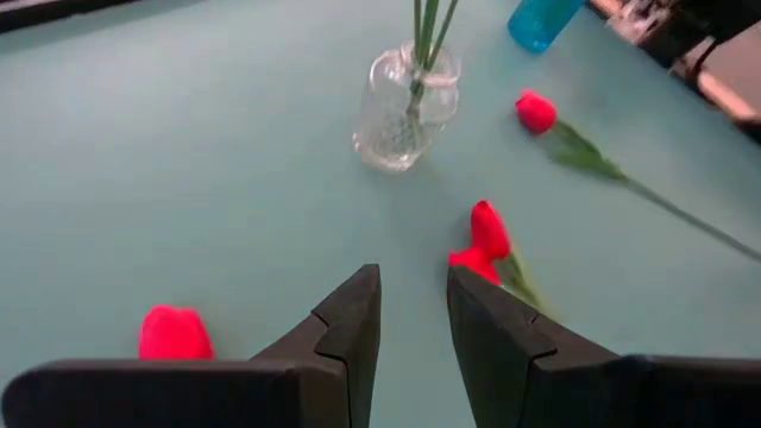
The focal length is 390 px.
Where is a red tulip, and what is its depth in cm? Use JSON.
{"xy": [535, 108], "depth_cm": 39.5}
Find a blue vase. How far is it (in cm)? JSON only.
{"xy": [527, 30], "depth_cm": 47.5}
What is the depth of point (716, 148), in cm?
51.2
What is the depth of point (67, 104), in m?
0.27
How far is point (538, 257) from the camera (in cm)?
33.9
